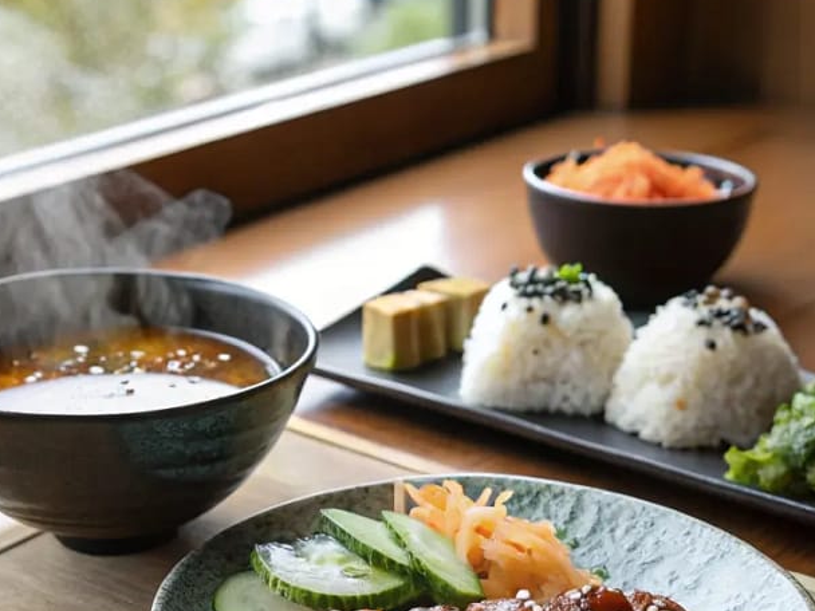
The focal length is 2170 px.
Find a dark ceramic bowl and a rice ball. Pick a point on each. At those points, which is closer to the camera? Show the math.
Dark ceramic bowl: at (115, 446), depth ≈ 67.8 cm
Rice ball: at (704, 374), depth ≈ 83.3 cm
Comparison: 67.8 < 83.3
Closer: dark ceramic bowl
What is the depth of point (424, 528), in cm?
70.3
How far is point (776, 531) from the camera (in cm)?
78.7
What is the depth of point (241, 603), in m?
0.67
